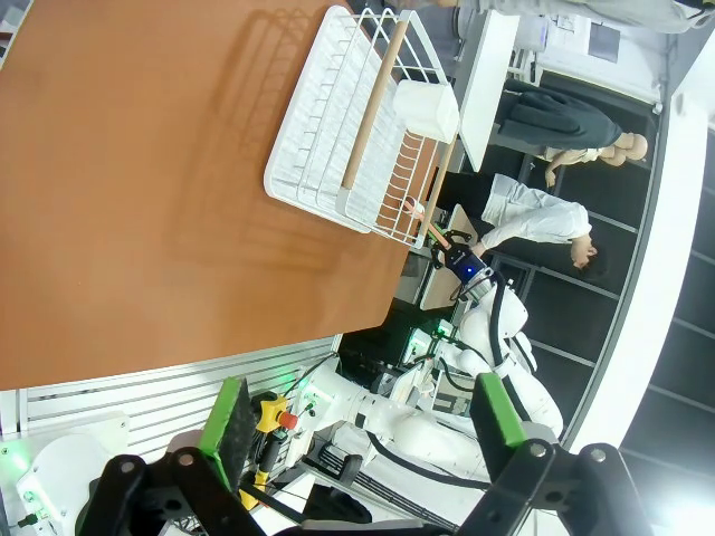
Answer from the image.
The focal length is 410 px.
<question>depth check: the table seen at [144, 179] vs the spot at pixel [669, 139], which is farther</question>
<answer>The spot at pixel [669, 139] sits farther back.</answer>
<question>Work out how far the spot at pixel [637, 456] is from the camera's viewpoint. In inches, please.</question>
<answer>It's about 111.9 inches away.</answer>
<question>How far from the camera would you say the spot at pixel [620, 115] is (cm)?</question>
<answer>It's about 298.7 centimetres away.</answer>
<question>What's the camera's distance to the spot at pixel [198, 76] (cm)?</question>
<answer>Approximately 37.3 centimetres.</answer>
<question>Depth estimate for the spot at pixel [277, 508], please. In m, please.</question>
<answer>It's about 0.736 metres away.</answer>
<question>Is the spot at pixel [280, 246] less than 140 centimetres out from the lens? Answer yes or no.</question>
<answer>Yes.</answer>
